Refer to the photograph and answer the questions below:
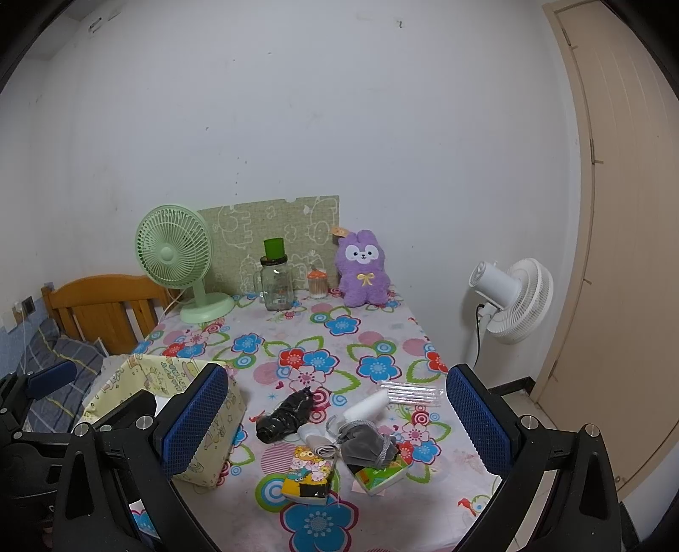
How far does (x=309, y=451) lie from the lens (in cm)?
27.6

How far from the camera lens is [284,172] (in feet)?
2.252

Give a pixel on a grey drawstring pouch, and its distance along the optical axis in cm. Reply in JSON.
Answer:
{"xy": [367, 444], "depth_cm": 23.0}

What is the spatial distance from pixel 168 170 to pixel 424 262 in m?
0.884

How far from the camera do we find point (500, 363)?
3.419 ft

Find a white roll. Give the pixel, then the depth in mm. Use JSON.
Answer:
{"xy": [367, 406], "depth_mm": 276}

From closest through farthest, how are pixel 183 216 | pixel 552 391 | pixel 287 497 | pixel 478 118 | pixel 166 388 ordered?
pixel 287 497 → pixel 166 388 → pixel 183 216 → pixel 478 118 → pixel 552 391

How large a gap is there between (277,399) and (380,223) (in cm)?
57.8

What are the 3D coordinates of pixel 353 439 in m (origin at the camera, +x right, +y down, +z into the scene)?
(0.016, 0.150, 0.234)

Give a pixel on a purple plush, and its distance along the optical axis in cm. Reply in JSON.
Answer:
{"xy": [363, 270], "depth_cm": 68.4}

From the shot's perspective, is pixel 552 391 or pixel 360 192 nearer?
pixel 360 192

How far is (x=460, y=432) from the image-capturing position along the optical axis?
11.90 inches

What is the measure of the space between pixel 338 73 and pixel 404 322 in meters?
0.731

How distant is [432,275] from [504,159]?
1.675 ft

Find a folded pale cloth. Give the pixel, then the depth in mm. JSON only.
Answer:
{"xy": [316, 440], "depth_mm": 261}

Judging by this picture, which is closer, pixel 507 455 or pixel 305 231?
pixel 507 455

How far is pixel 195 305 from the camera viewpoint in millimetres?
685

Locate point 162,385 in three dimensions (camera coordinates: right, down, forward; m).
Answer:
(-0.293, 0.159, 0.346)

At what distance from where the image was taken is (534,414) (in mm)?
976

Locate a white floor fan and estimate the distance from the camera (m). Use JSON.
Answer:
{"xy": [514, 293], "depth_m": 0.660}

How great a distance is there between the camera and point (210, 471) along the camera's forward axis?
227 mm

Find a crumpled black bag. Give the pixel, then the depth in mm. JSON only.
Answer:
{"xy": [287, 414], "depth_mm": 323}

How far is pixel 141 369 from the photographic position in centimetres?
33.8
